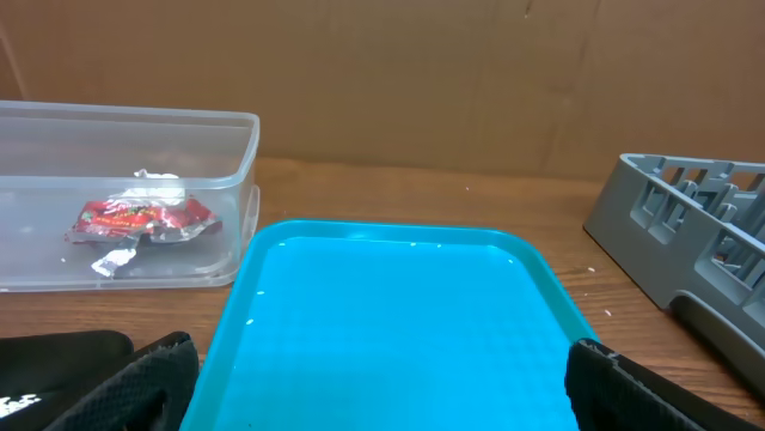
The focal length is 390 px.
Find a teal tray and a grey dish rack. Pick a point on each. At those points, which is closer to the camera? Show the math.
Teal tray: pixel (402, 327), depth ≈ 32.7 cm
Grey dish rack: pixel (675, 222), depth ≈ 38.3 cm
Compare the depths: 32.7 < 38.3
Closer to the camera: teal tray
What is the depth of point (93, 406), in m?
0.063
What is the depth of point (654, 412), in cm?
6.6
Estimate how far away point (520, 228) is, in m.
0.496
